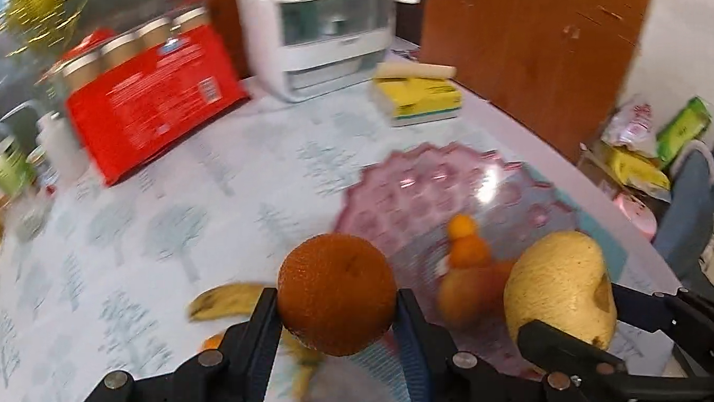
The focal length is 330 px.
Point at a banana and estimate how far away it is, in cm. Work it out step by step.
Position in the image: (238, 297)
Opposite edges: (226, 284), (230, 316)
Apparent size = √((230 − 226)² + (316 − 284)²) = 32 px
Actual size ≈ 3.0 cm
Depth = focal length × actual size ÷ apparent size = 330 × 3.0 ÷ 32 = 30.9 cm
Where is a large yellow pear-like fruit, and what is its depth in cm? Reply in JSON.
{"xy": [559, 282], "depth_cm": 11.1}
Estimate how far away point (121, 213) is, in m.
0.390
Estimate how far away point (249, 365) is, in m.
0.078
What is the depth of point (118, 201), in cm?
40.6
